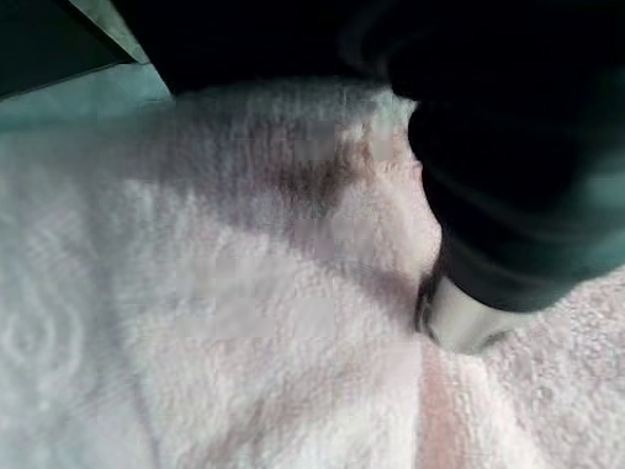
how far behind pixel 380,16, depth-wise, is pixel 614,276 (mm)? No need to be exact. Just the number. -> 36
For my depth test, please say which of pixel 366,59 and pixel 0,436 is the farther object. -> pixel 0,436
Does the camera see pixel 549,432 at a greater distance than pixel 530,234? Return a boolean. -> true
Report the depth value at pixel 614,345. Use mm. No need to be exact. Just the number. -> 93
Could you tell me how far apart pixel 614,345 and pixel 366,59 really are (mm)? No need to be exact. Just the number. -> 93
Length of the straight line joining pixel 0,436 and pixel 380,16 (mm)? No need to be exact. Just the number. -> 165
